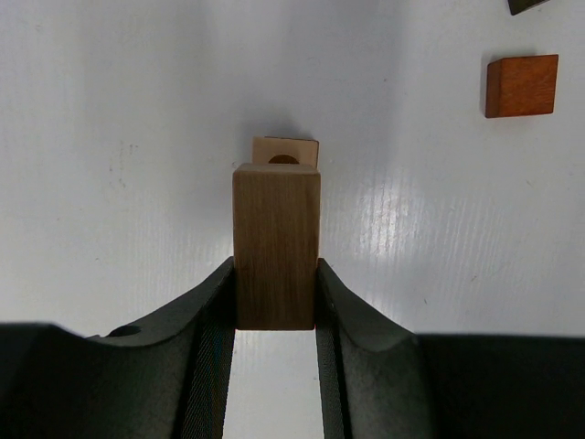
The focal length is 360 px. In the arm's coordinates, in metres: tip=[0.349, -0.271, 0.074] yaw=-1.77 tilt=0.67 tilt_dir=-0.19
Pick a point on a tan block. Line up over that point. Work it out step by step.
Tan block: at (276, 240)
Where the gripper would land: (277, 264)
Error right in the picture ~ 0.001 m
Error up in the picture ~ 0.016 m
Picture right, in the arm's axes = (cos(yaw), sin(yaw)) = (cos(-1.77), sin(-1.77)) = (-0.198, -0.980)
Picture up, in the arm's axes = (-sin(yaw), cos(yaw)) = (0.980, -0.198)
Move = error right * picture right + error up * picture up = 0.001 * (-0.198, -0.980) + 0.016 * (0.980, -0.198) = (0.015, -0.004) m
Goal = tip + move = (0.349, -0.271) + (0.015, -0.004) = (0.364, -0.275) m
Distance to move = sqrt(0.015**2 + (-0.004)**2) = 0.016 m
Lined up before the move (within 0.02 m)? 0.016 < 0.02, so yes
